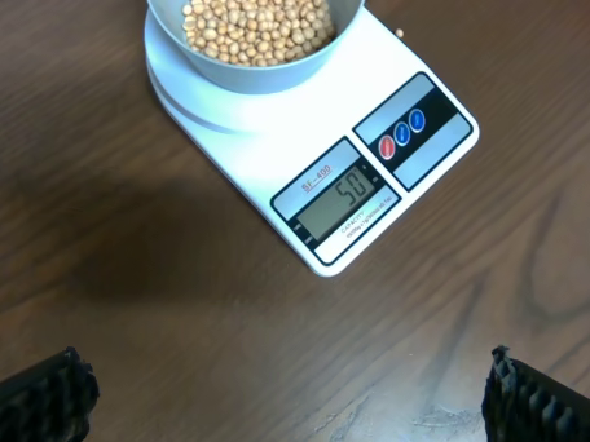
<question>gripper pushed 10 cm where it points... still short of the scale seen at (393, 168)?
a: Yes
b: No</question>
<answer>a</answer>
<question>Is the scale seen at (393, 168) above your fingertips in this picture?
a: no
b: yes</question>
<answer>b</answer>
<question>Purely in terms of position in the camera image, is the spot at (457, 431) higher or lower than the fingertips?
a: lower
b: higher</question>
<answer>a</answer>
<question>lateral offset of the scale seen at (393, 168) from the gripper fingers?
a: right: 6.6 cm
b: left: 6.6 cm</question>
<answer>a</answer>
